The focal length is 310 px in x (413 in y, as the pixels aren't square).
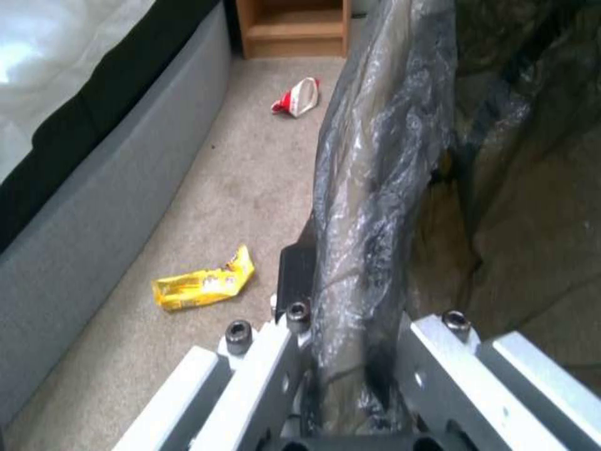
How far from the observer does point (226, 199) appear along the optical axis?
2.479 ft

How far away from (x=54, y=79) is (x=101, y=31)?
0.361 ft

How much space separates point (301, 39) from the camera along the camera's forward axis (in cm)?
112.9

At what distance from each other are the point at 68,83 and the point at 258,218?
0.388 metres

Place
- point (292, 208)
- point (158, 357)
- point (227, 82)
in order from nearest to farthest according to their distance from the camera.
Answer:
point (158, 357), point (292, 208), point (227, 82)

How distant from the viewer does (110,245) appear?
1.979ft

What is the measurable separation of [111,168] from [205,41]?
0.425 m

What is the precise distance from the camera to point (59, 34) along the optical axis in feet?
1.305

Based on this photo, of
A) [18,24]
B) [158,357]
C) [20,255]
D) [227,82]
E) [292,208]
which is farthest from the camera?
[227,82]

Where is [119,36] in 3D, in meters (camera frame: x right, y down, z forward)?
(-0.332, -0.266, 0.553)

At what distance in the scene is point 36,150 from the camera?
455 millimetres

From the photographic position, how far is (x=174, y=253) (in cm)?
67.5

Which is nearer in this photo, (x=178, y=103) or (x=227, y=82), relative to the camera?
(x=178, y=103)

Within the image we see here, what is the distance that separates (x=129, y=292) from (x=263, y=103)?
1.931 feet

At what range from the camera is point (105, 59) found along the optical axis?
1.821 feet

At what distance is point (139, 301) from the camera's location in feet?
2.011

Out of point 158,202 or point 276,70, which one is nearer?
point 158,202

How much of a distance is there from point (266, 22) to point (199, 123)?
54.0 cm

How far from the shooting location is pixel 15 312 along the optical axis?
0.453 metres

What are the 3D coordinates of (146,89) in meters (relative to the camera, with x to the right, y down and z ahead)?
(-0.343, -0.236, 0.676)

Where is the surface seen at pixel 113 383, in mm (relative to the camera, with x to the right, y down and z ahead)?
(-326, 200, 526)

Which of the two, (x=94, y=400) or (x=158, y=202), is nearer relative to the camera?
(x=94, y=400)

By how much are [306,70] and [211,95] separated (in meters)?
0.352
